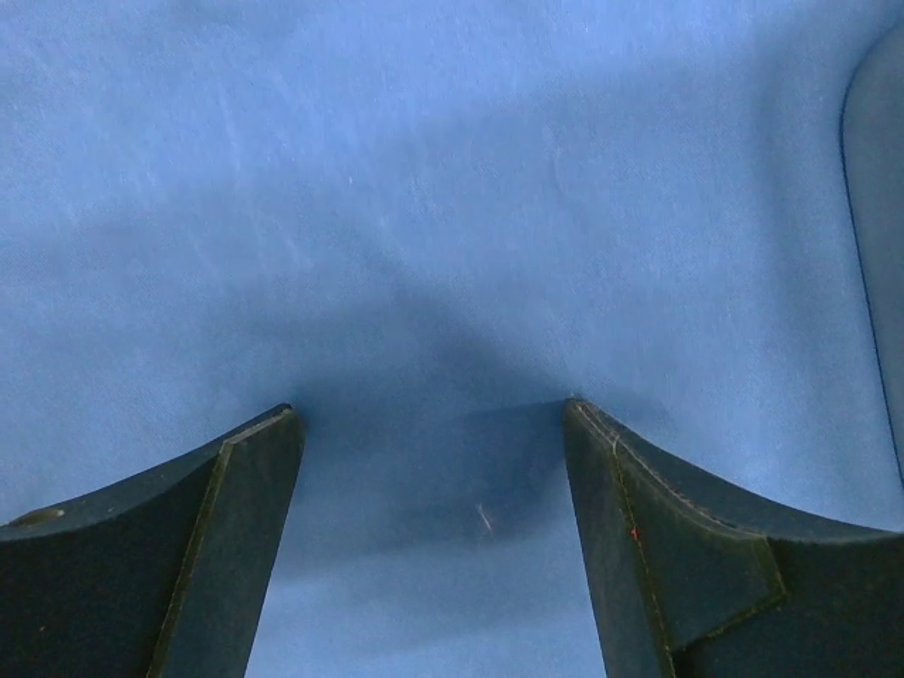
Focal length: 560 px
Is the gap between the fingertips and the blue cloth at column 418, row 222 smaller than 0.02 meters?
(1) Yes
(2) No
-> (2) No
